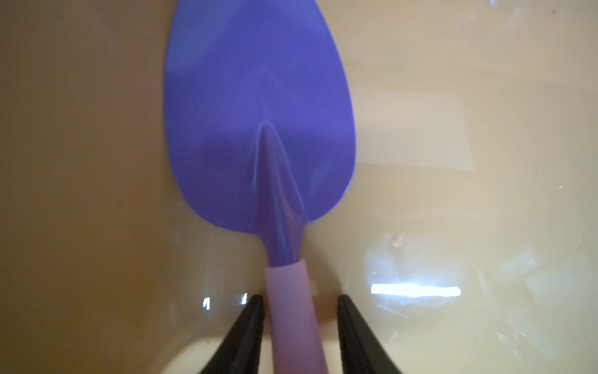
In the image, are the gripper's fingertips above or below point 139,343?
above

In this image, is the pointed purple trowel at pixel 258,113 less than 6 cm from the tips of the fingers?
no

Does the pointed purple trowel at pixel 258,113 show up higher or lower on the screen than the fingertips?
higher

